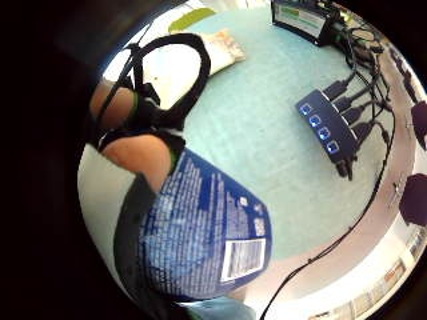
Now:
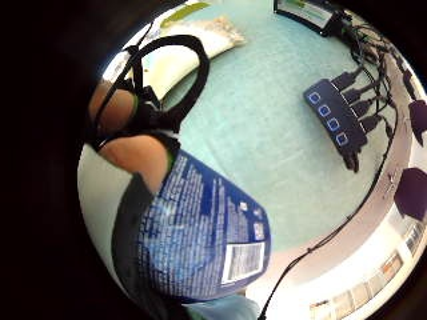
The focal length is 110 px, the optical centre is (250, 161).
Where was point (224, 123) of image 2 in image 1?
[225, 133]
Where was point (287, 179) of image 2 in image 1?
[282, 187]
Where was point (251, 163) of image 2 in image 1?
[248, 171]
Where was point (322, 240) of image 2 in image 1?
[323, 251]
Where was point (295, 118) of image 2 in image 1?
[290, 128]
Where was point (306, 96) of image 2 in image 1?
[298, 108]
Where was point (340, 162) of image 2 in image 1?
[335, 170]
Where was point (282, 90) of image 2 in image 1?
[277, 102]
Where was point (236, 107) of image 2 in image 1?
[236, 119]
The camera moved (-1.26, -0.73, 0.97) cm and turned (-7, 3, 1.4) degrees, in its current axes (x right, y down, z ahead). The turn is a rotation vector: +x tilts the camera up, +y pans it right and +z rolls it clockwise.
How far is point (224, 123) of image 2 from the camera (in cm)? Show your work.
Match in image 1: (225, 133)
Lens distortion: small
Without the rotation = (225, 133) rotated by (7, -3, -1.4) degrees = (217, 118)
Shift in x = 217 - 224 = -7 px, too small to triangulate
Depth by eye ≈ 14.0 cm
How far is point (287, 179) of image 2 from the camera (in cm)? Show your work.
Match in image 1: (282, 187)
Lens distortion: small
Without the rotation = (282, 187) rotated by (7, -3, -1.4) degrees = (276, 172)
Shift in x = 276 - 287 = -11 px
Pixels from centre = 276 - 250 = 26 px
Depth = (focal length · move right - pixels from centre · move ahead) / shift = (110 · (-1.26) - 26 · 0.97) / (-11) = (-138.6 - 25.22) / (-11) = -163.82 / (-11) = 14.9 cm
